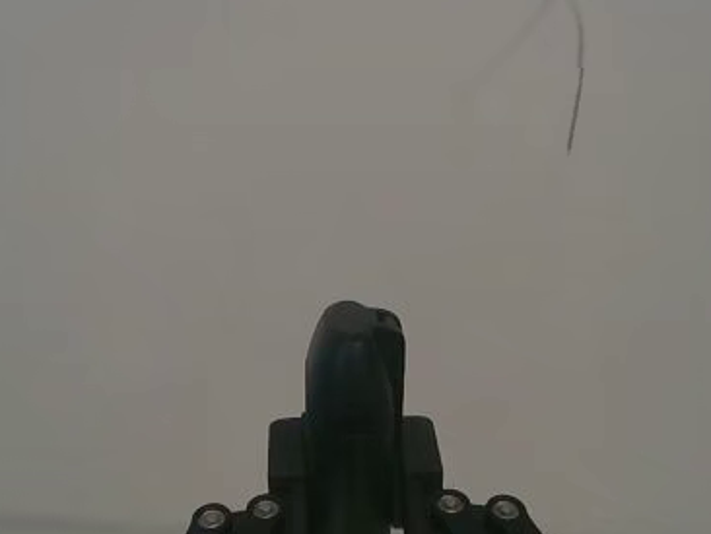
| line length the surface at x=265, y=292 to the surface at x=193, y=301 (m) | 0.044 |
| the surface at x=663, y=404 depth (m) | 0.457 |
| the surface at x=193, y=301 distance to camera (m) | 0.449 |
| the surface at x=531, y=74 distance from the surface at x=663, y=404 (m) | 0.209 |
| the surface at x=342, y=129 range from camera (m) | 0.423 |
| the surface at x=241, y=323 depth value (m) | 0.452 |
